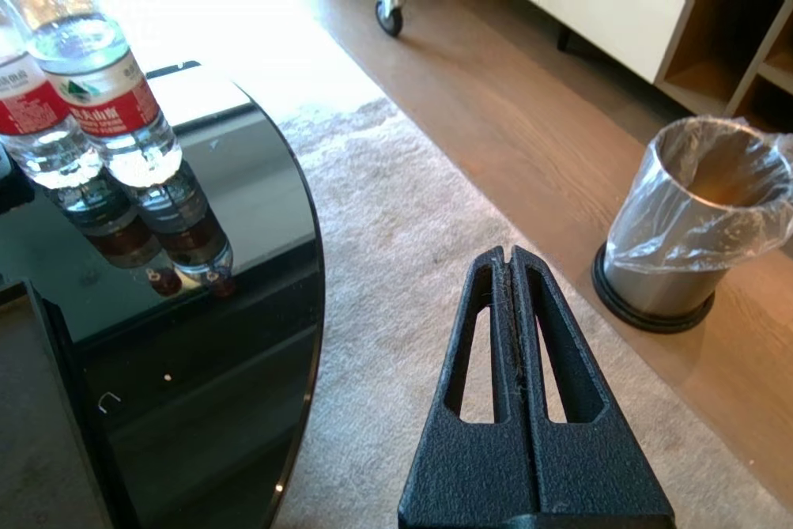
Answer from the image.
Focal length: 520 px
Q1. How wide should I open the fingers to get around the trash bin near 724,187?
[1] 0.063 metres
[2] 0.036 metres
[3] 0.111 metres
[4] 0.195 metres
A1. 4

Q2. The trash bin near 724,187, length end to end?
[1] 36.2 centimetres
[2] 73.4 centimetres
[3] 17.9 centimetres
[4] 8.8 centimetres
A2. 1

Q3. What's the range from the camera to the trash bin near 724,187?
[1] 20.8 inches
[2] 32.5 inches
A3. 2

